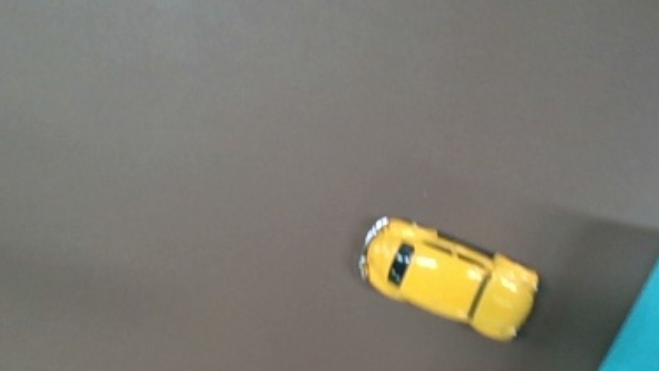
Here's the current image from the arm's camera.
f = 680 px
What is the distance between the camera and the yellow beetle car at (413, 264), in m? 0.40 m
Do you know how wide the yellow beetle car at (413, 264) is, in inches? 2 in
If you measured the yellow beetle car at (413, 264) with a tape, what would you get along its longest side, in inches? 4 in
